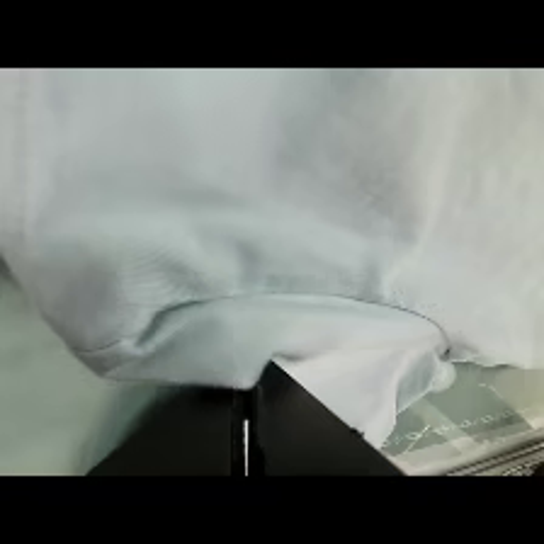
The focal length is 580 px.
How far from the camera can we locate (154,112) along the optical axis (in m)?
0.126

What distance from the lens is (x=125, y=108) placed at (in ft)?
0.399

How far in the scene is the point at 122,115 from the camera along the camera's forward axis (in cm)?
12.2

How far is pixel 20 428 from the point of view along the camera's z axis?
0.573ft

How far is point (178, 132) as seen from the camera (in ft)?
0.435

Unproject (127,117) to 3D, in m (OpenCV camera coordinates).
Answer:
(-0.027, -0.035, 0.123)

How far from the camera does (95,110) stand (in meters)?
0.119

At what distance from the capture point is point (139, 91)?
0.397 feet

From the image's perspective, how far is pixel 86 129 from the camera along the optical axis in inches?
4.73

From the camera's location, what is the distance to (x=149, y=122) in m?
0.127
